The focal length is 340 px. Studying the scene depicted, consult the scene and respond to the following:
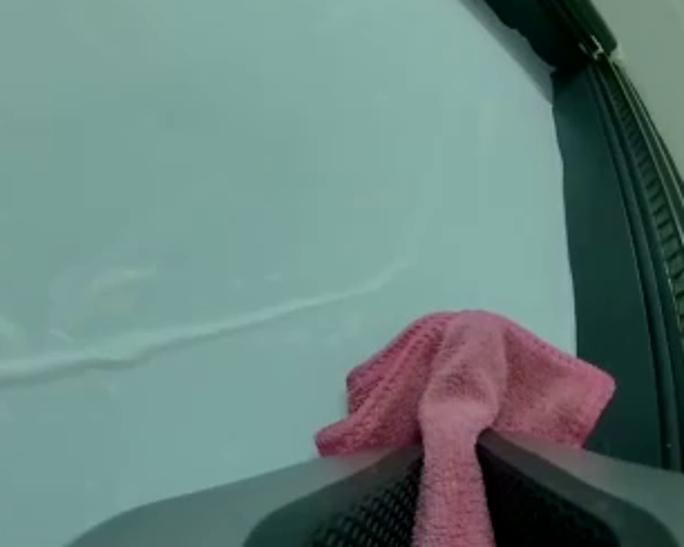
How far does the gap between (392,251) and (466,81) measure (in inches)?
7.41

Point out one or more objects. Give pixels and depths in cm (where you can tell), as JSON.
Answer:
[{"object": "glass", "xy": [130, 110]}, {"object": "cloth", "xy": [463, 376], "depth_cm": 10.5}]

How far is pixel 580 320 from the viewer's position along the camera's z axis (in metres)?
0.198

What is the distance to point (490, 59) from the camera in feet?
0.946

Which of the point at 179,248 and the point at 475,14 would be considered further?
the point at 475,14

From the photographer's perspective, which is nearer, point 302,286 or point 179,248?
point 179,248

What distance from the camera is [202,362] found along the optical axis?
0.095 metres

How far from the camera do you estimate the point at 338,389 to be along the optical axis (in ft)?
0.406

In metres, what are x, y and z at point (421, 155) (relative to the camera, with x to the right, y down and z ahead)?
(0.040, -0.065, 0.173)

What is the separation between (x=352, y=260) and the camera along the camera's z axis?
0.132m

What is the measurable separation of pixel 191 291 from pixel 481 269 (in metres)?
0.136

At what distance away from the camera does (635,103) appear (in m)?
0.258

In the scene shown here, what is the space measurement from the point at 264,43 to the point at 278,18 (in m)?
0.024

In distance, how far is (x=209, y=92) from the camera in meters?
0.122

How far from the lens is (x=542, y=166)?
262 mm

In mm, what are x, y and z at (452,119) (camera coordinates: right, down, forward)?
(69, -104, 204)

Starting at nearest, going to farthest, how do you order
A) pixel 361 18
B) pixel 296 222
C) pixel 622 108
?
pixel 296 222 → pixel 361 18 → pixel 622 108

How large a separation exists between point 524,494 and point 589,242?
0.228 meters
